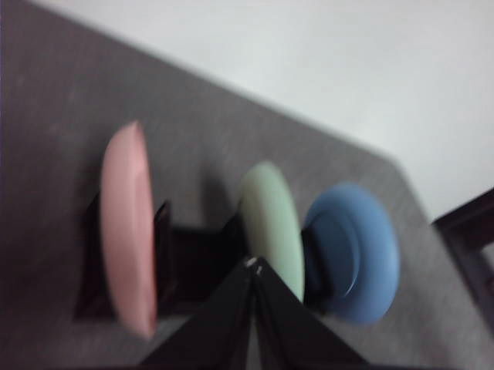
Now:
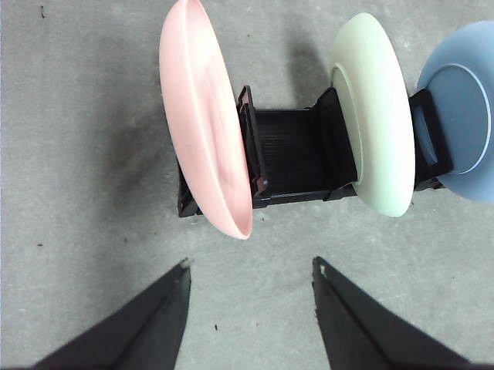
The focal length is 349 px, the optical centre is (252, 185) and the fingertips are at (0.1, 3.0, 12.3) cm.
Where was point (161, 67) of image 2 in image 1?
[106, 169]
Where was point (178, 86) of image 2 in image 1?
[119, 184]
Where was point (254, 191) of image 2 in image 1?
[161, 295]
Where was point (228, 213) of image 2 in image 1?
[140, 305]
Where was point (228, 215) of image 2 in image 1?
[139, 307]
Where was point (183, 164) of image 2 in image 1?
[108, 250]
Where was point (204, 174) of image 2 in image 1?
[128, 261]
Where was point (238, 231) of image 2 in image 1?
[145, 326]
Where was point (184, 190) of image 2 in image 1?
[87, 288]
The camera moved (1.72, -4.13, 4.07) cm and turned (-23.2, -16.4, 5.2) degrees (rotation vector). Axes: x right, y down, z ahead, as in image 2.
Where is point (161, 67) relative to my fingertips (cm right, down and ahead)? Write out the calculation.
Match in image 1: (106, 169)
Lens distortion: small
Corrected for the turn = (106, 169) rotated by (23.2, 16.4, -5.2) degrees = (199, 33)
Shift in x = 199 - 161 = 38 px
Pixels from centre = 199 - 252 = -53 px
Depth = (focal length * move right - pixels from centre * move ahead) / shift = (349 * 1.72 - (-53) * 4.07) / 38 = (600.28 - (-215.71)) / 38 = 815.99 / 38 = 21.5 cm
Right of the camera = (x - centre x) * depth / focal length = (161 - 252) * 21.5 / 349 = -5.6 cm
Down from the camera = (y - centre y) * depth / focal length = (67 - 185) * 21.5 / 349 = -7.3 cm
From the fingertips = (right, down, depth) - fingertips = (-5.6, -7.3, 21.5) - (0.1, 3.0, 12.3) = (-5.7, -10.3, 9.2) cm
Would the fingertips close on that exact spot? no
